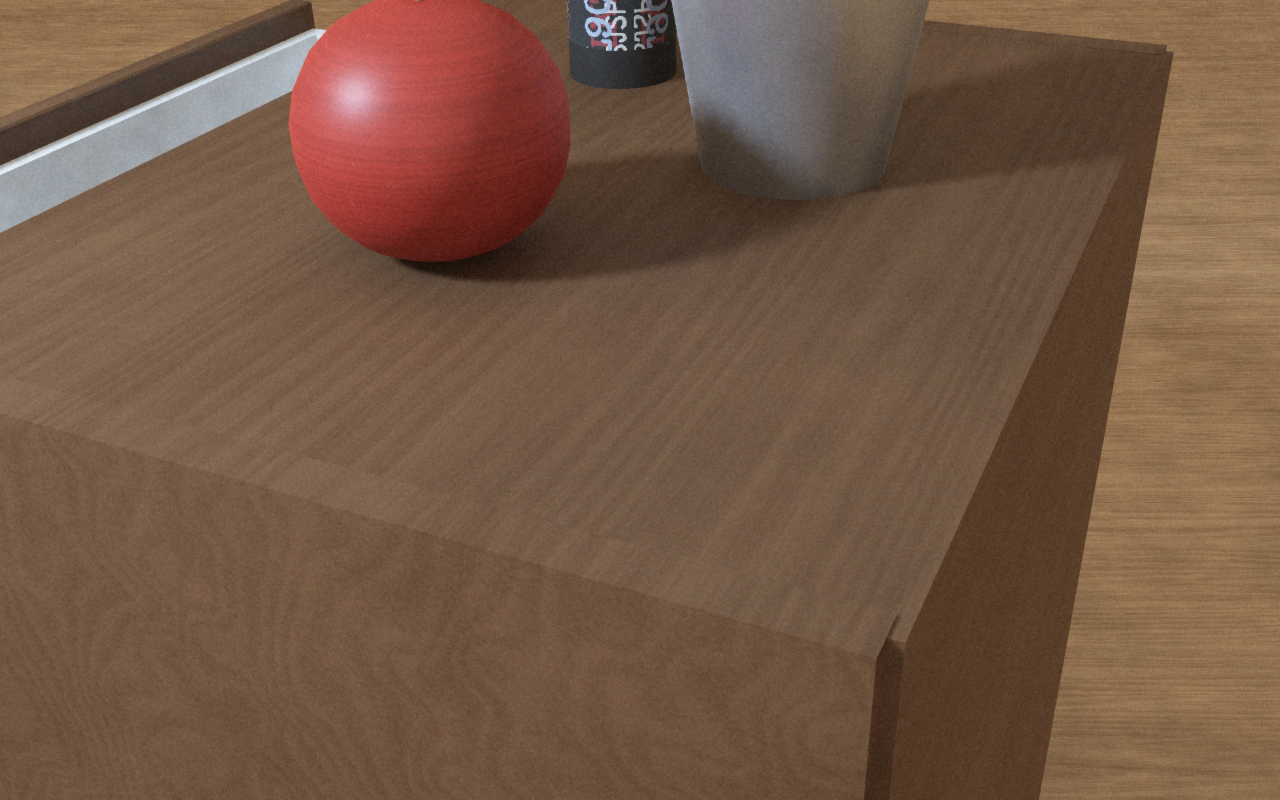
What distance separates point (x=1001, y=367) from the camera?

About 347 mm from the camera.

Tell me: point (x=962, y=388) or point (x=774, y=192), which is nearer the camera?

point (x=962, y=388)

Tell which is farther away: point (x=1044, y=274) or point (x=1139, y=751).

Point (x=1139, y=751), I'd say.

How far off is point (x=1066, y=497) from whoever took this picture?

Close to 529 mm.

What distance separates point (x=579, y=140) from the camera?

Close to 490 mm.

